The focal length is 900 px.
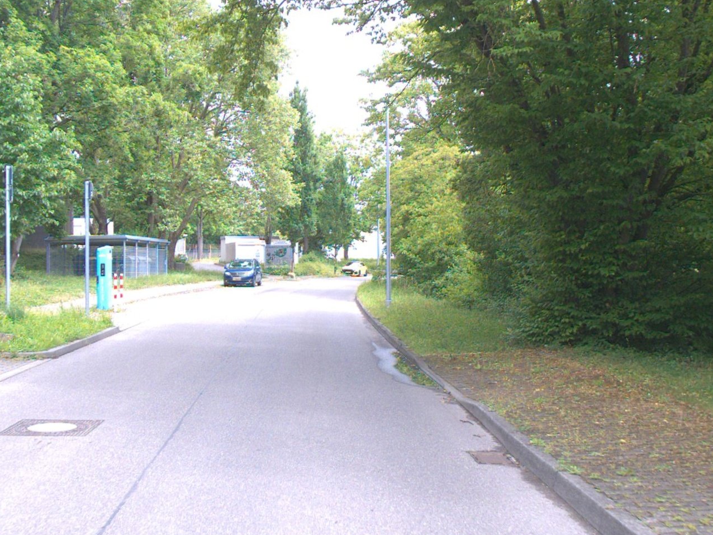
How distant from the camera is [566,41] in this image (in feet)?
38.9

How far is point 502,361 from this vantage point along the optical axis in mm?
13263

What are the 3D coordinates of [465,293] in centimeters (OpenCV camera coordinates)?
(334, 77, 2779)

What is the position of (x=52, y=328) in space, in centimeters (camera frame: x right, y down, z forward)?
(-532, 102, 1558)

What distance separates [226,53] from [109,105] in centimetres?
2181

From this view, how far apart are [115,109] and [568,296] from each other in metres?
26.2

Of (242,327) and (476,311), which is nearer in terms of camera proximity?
(242,327)

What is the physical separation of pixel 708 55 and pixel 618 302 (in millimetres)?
4064

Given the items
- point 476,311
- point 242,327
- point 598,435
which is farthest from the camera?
point 476,311

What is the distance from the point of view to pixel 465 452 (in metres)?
7.58

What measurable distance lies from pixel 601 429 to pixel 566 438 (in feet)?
1.74

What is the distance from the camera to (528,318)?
15238 mm

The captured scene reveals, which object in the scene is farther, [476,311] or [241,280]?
[241,280]

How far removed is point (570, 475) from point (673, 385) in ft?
13.6

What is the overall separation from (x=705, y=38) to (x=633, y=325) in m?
4.47

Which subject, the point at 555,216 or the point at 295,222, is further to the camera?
the point at 295,222

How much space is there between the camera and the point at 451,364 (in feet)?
44.4

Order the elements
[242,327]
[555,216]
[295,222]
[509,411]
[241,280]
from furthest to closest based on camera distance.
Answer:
1. [295,222]
2. [241,280]
3. [242,327]
4. [555,216]
5. [509,411]

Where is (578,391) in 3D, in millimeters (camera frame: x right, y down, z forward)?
(2466, 1315, 10151)

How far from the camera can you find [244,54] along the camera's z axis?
49.2ft

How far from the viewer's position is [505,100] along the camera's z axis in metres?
14.2

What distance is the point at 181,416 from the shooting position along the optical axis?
892cm

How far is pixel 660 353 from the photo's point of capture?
1388cm
